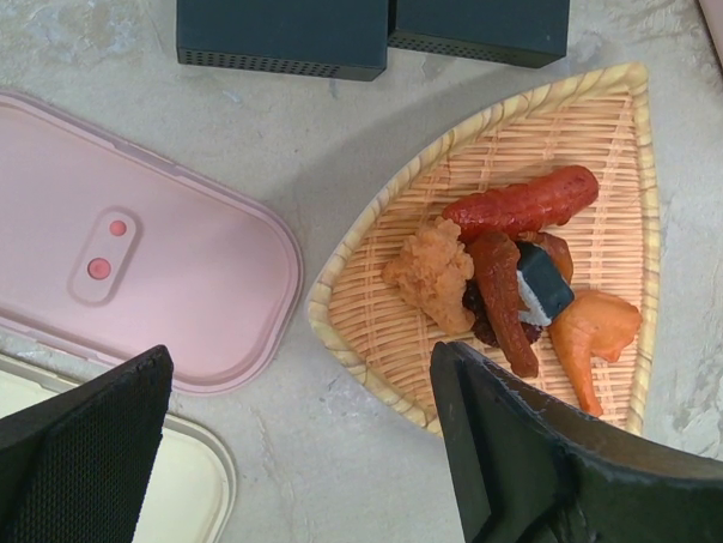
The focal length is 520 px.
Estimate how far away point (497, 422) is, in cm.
9.8
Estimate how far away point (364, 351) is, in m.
0.241
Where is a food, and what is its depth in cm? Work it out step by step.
Location: (518, 207)
Edge pixels: (516, 185), (530, 231)
Size in the image = √((530 − 516)² + (231 − 185)²) = 48 px
Physical size ≈ 2.5 cm
Depth = focal length × physical size ÷ size in the image = 520 × 2.5 ÷ 48 = 27.1 cm
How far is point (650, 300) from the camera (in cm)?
30.6
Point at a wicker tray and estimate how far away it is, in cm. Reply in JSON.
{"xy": [575, 122], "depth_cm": 28.0}
